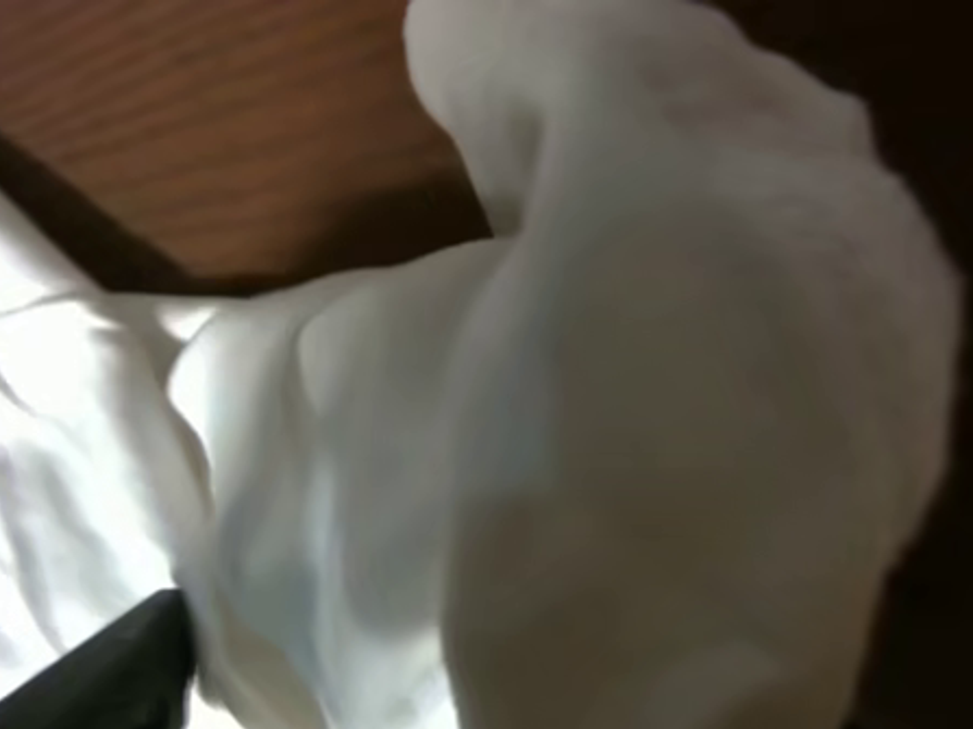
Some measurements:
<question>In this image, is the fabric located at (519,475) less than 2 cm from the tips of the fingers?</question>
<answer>No</answer>
